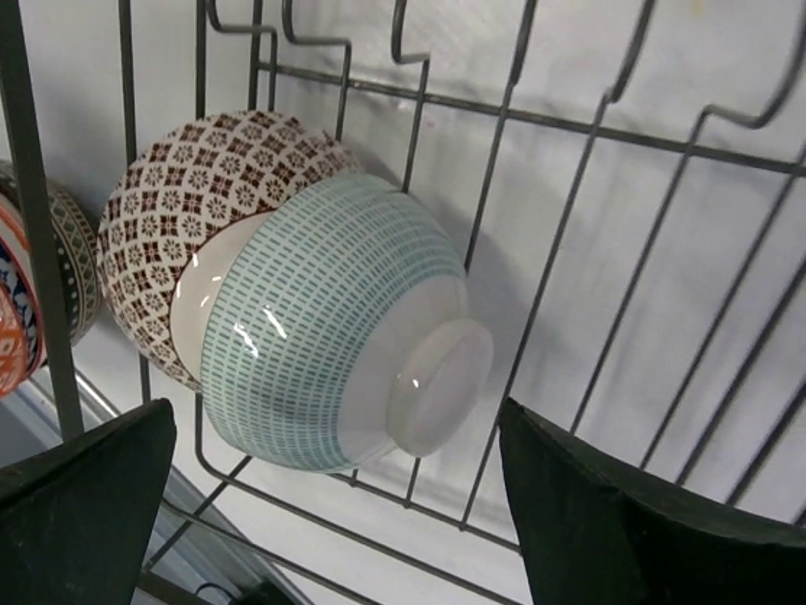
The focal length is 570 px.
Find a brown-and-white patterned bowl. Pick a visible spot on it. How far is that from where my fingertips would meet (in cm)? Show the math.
Where the fingertips would meet: at (333, 415), depth ~ 14.9 cm
Brown-and-white patterned bowl: at (213, 180), depth ~ 17.7 cm
Forward = object depth - fingertip depth = 17.7 - 14.9 = 2.8 cm
Right of the fingertips ~ -3.8 cm
Down from the fingertips ~ -7.0 cm
Distance = sqrt(forward**2 + right**2 + down**2) = sqrt(2.8**2 + (-3.8)**2 + (-7.0)**2) = 8.4 cm
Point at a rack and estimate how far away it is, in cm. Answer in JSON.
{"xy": [55, 329], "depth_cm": 19.9}
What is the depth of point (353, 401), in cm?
16.6
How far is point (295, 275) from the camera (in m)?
0.158
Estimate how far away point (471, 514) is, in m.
0.302
